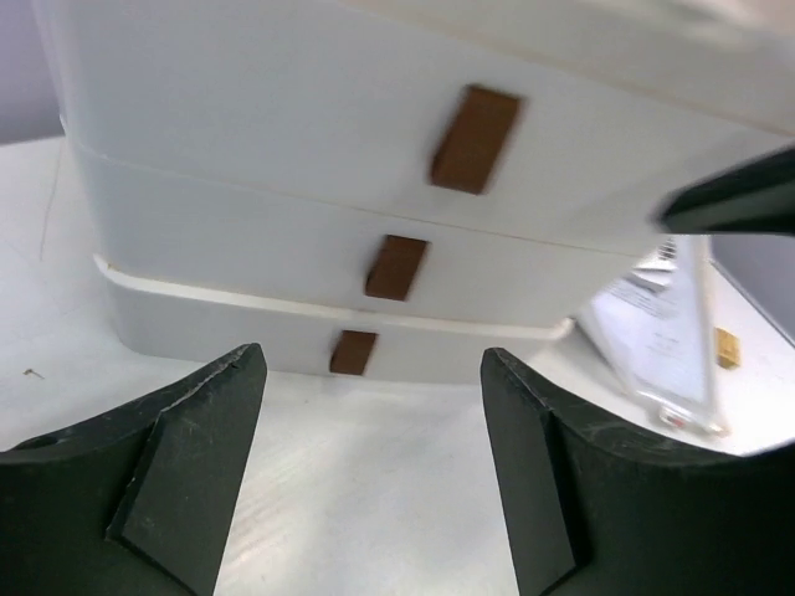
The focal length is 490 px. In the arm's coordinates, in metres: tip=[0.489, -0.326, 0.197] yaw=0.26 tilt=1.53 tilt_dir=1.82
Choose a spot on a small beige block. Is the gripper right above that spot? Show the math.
Small beige block: at (727, 342)
Where the gripper would land: (289, 496)
Offset right in the picture ≈ 0.384 m
Offset up in the picture ≈ 0.167 m
Picture right, in the arm's axes = (cos(yaw), sin(yaw)) = (cos(0.26), sin(0.26)) = (0.966, 0.257)
Picture up, in the arm's axes = (-sin(yaw), cos(yaw)) = (-0.257, 0.966)
Move = offset right × picture right + offset up × picture up = 0.384 × (0.966, 0.257) + 0.167 × (-0.257, 0.966) = (0.328, 0.260) m
Target = tip + move = (0.489, -0.326) + (0.328, 0.260) = (0.817, -0.066) m
Length of the move = √(0.328² + 0.260²) = 0.419 m
Lined up (within 0.02 m)? 0.419 ≥ 0.02, so no
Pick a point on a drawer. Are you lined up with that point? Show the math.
Drawer: at (169, 229)
Where the gripper would land: (289, 496)
Offset right in the picture ≈ -0.077 m
Offset up in the picture ≈ 0.067 m
Picture right, in the arm's axes = (cos(yaw), sin(yaw)) = (cos(0.26), sin(0.26)) = (0.966, 0.257)
Picture up, in the arm's axes = (-sin(yaw), cos(yaw)) = (-0.257, 0.966)
Move = offset right × picture right + offset up × picture up = -0.077 × (0.966, 0.257) + 0.067 × (-0.257, 0.966) = (-0.092, 0.045) m
Target = tip + move = (0.489, -0.326) + (-0.092, 0.045) = (0.397, -0.281) m
Length of the move = √((-0.092)² + 0.045²) = 0.102 m
Lined up (within 0.02 m)? 0.102 ≥ 0.02, so no
